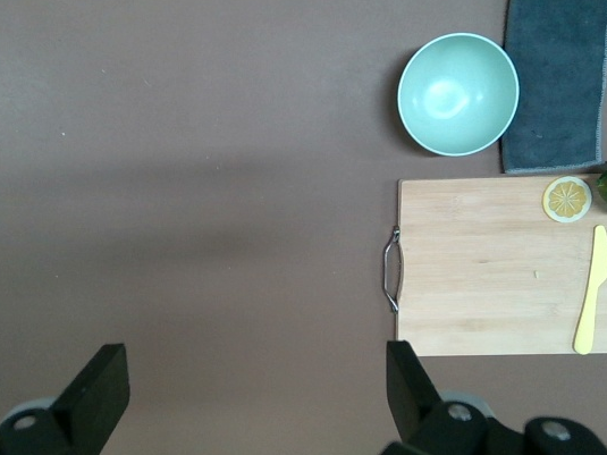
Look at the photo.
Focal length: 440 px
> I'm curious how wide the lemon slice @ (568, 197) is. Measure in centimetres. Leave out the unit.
6.0
